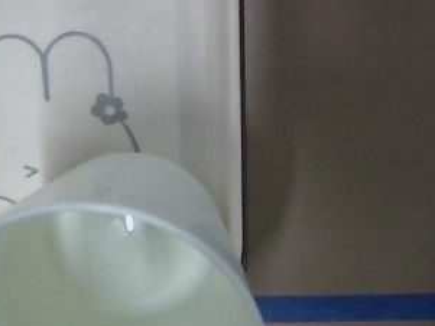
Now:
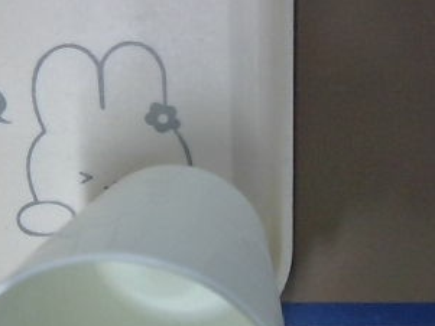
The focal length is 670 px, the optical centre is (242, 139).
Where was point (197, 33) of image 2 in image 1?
[143, 23]
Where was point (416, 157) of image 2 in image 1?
[368, 148]
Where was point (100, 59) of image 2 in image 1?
[44, 50]
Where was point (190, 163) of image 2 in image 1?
[138, 156]
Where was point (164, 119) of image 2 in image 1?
[110, 110]
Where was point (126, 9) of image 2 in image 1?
out of view
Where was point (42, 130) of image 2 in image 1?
out of view
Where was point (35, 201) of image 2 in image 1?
out of view
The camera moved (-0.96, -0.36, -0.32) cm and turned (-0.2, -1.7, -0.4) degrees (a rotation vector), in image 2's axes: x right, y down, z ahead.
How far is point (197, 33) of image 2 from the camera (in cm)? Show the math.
Same point in image 1: (143, 23)
Lens distortion: small
Corrected for the turn = (143, 23) rotated by (0.2, 1.7, 0.4) degrees = (164, 20)
Parallax in x = 164 - 197 = -33 px
Pixels from centre = 164 - 242 = -78 px
Depth = (focal length · move right - pixels from centre · move ahead) / parallax = (670 · (-0.96) - (-78) · (-0.32)) / (-33) = (-643.2 - 24.96) / (-33) = -668.16 / (-33) = 20.2 cm
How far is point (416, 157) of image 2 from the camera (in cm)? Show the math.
Same point in image 1: (368, 148)
Lens distortion: small
Corrected for the turn = (368, 148) rotated by (0.2, 1.7, 0.4) degrees = (389, 147)
Parallax in x = 389 - 416 = -27 px
Pixels from centre = 389 - 242 = 147 px
Depth = (focal length · move right - pixels from centre · move ahead) / parallax = (670 · (-0.96) - 147 · (-0.32)) / (-27) = (-643.2 - (-47.04)) / (-27) = -596.16 / (-27) = 22.1 cm
